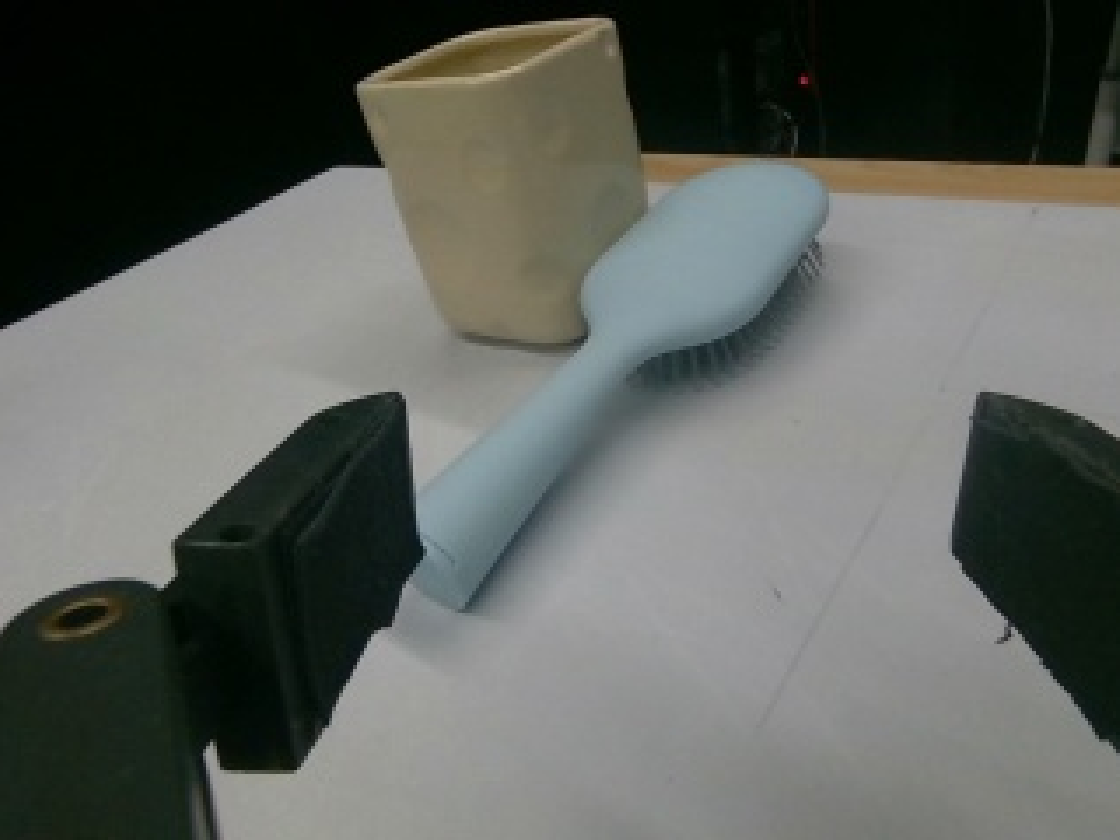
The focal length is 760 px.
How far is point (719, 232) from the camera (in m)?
0.270
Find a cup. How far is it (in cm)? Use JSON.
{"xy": [498, 113], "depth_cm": 24.7}
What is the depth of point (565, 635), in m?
0.192
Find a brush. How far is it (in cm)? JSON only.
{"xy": [715, 250], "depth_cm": 26.3}
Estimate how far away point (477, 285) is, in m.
0.295
